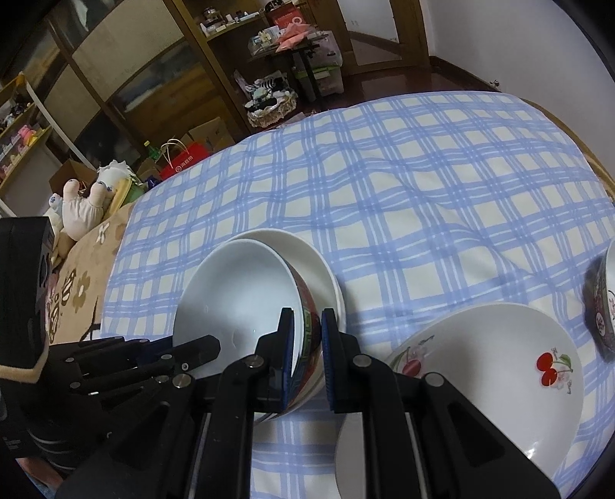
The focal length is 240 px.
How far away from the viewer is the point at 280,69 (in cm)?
112.2

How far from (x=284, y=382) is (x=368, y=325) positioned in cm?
11.3

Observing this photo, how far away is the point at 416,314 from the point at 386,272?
0.137 feet

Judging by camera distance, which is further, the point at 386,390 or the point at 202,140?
the point at 202,140

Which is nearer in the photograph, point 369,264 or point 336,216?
point 369,264

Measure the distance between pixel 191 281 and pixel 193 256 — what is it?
0.139 m

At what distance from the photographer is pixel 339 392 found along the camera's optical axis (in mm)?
67

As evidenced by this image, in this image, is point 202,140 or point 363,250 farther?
point 202,140

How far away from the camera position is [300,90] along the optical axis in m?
1.207

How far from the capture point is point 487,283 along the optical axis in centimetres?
14.3

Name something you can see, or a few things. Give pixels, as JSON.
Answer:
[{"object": "white plate", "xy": [311, 261]}]

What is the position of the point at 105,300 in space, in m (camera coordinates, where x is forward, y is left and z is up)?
(0.308, 0.365, -0.083)

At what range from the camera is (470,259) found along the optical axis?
154mm

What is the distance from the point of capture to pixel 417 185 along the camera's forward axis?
0.218 m

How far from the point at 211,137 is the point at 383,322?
112.3cm

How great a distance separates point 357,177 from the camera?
9.64 inches

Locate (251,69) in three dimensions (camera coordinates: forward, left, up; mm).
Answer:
(1058, 332, 1100)

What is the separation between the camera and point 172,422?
45 mm
